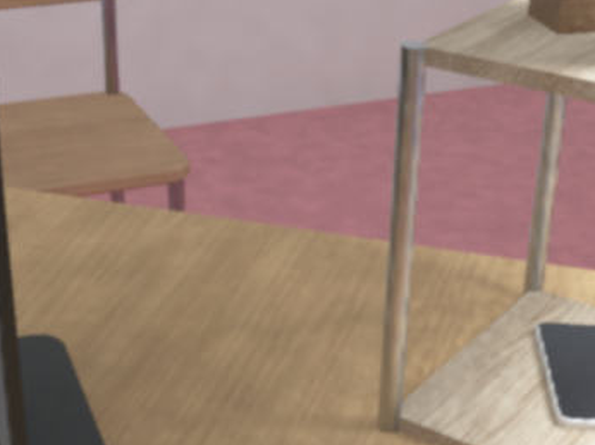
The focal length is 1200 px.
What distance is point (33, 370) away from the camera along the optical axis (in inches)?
38.90

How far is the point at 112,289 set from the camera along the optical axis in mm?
1140

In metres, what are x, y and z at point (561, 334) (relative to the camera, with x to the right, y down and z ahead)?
(0.226, 0.096, 1.041)

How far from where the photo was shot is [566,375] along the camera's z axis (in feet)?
3.219

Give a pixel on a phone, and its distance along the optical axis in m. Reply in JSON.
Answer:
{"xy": [592, 378], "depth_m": 0.977}

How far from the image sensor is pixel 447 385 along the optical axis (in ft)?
3.207

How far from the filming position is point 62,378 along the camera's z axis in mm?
977

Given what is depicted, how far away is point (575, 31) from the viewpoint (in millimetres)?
843

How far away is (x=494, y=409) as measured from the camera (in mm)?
948

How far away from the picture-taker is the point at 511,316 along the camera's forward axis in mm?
1083

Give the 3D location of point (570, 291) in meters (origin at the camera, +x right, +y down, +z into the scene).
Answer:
(0.259, 0.066, 1.159)
